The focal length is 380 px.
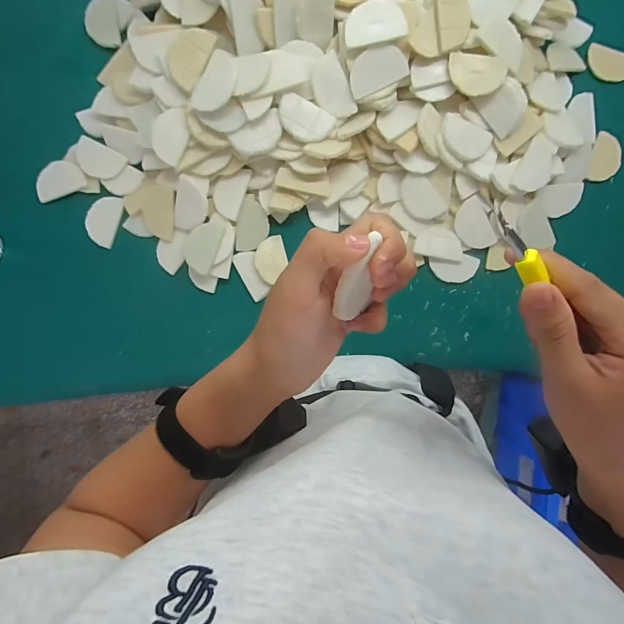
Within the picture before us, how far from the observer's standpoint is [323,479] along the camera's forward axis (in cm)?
18.1

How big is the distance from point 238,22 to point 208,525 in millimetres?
490

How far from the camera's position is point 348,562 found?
0.15 m

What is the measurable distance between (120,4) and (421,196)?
0.47 meters

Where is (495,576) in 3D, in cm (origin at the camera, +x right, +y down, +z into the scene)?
(8.1, 11.6, 15.9)

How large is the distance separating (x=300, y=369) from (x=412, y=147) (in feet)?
1.20

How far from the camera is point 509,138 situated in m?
0.47

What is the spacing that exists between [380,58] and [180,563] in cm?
50.0

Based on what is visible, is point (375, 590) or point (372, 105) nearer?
point (375, 590)

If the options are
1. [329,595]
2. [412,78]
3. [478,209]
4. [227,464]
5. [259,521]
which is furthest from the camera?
[478,209]

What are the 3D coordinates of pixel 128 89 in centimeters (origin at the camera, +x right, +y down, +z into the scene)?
(-22.2, -26.9, 47.9)

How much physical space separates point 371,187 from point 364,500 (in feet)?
1.37

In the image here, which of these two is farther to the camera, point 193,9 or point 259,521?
point 193,9

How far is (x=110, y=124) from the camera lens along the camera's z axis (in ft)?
1.67

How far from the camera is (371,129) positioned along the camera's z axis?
48.2cm

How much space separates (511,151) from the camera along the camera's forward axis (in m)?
0.47

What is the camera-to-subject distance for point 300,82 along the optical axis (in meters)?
0.44

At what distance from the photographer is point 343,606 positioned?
5.48 inches

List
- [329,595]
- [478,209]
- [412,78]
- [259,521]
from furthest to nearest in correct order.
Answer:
[478,209] → [412,78] → [259,521] → [329,595]

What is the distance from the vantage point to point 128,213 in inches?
20.47

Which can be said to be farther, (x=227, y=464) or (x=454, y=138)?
(x=454, y=138)

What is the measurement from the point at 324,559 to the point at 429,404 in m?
0.24

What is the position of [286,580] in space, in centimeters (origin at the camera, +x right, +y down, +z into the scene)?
(-0.9, 10.2, 14.0)
